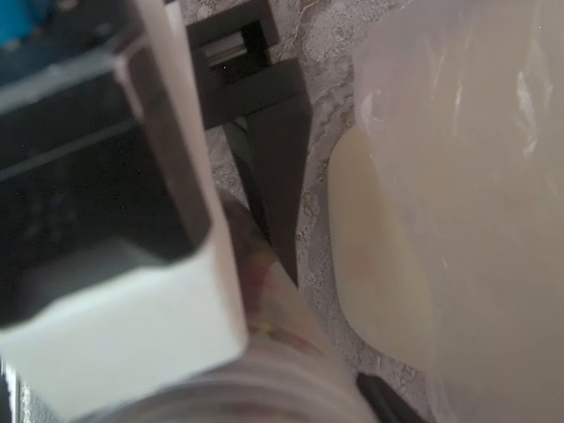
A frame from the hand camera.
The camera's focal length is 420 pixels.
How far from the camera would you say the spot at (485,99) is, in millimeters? ~168 millimeters
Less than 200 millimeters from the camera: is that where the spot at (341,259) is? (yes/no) no
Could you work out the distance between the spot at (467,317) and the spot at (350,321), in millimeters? ~193 millimeters
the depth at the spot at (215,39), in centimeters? ~11.0 centimeters
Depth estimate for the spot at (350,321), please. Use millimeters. ~374 millimeters
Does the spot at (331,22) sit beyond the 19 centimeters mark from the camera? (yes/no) yes
